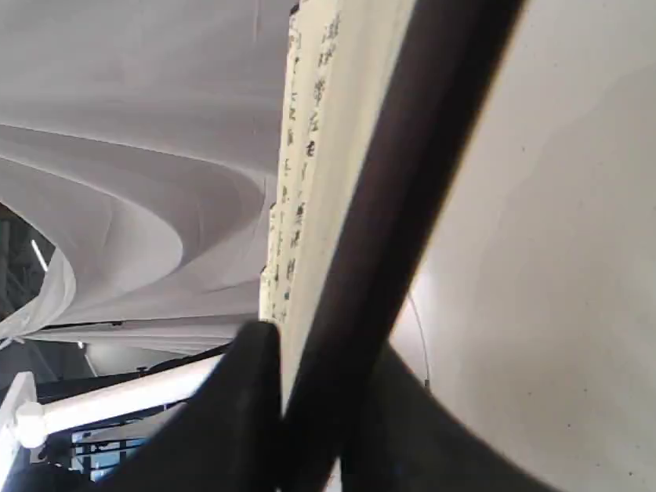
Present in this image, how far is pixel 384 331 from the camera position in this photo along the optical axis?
8.8 cm

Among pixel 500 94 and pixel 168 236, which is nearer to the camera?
pixel 500 94

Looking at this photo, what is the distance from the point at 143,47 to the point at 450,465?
1527 millimetres

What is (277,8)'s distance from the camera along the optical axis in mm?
1464

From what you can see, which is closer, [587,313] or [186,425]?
[186,425]

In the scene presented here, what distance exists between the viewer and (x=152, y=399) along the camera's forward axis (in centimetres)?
57.4

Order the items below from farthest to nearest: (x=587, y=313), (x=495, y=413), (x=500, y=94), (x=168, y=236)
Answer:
1. (x=168, y=236)
2. (x=495, y=413)
3. (x=500, y=94)
4. (x=587, y=313)

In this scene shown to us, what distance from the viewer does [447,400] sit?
1.701ft

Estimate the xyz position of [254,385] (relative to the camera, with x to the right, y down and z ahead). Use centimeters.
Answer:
(-1.0, 1.8, 9.3)

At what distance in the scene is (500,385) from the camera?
0.428 meters

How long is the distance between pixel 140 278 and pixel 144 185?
446 mm

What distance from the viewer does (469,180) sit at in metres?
0.430

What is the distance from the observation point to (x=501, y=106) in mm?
378

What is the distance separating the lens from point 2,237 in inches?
206.27

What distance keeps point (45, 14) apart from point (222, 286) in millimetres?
1178

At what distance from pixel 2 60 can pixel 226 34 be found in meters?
0.464

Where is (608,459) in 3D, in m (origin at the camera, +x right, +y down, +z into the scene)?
(0.123, 0.093, 0.326)

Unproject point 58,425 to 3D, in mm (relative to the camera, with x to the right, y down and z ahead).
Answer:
(-201, 133, 536)

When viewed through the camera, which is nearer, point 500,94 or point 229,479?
point 229,479

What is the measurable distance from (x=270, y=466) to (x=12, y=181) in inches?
72.73

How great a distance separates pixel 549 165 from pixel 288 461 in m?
0.268

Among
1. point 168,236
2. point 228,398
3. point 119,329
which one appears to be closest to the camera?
point 228,398

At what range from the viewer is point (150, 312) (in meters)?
2.428
